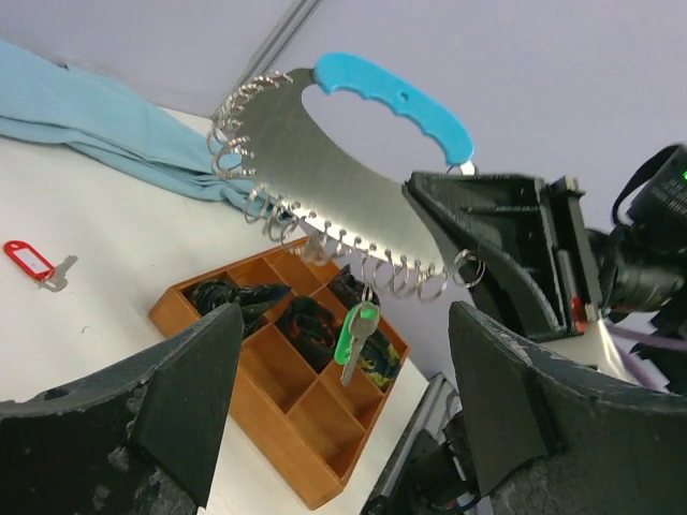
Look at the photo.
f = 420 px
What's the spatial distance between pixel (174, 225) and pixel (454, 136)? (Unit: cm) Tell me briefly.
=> ~42.0 cm
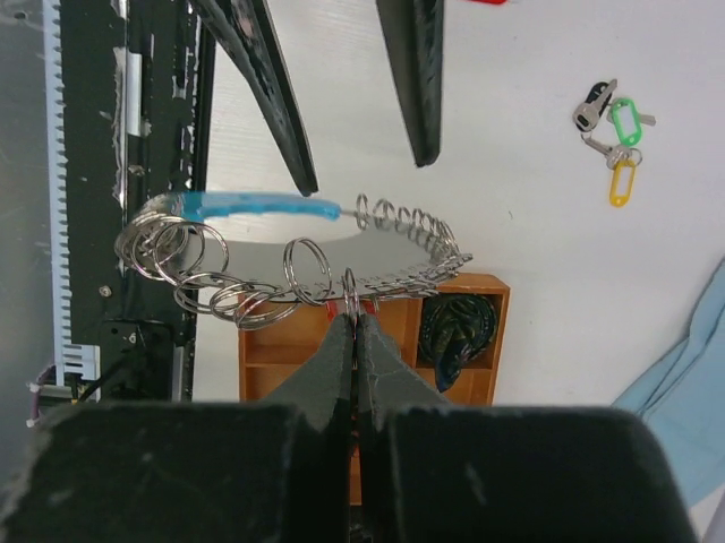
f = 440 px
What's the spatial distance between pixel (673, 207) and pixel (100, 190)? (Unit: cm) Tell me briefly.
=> ~58.4 cm
